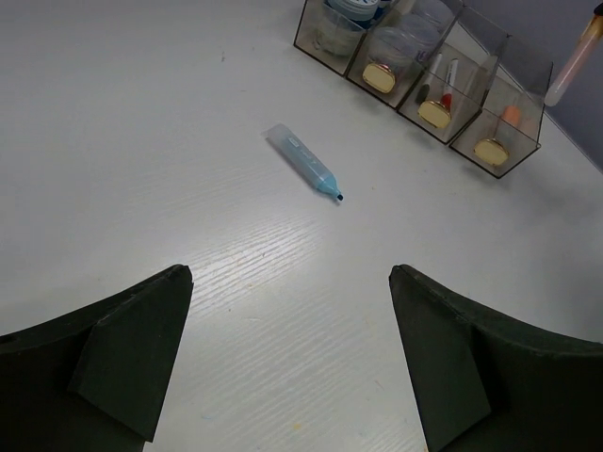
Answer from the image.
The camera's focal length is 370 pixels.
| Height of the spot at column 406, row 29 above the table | 5.5 cm |
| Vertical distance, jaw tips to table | 15.5 cm |
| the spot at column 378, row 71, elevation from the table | 3.8 cm |
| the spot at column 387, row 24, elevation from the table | 5.2 cm |
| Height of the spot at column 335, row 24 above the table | 4.9 cm |
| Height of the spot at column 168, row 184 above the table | 0.0 cm |
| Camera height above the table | 29.0 cm |
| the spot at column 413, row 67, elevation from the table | 5.7 cm |
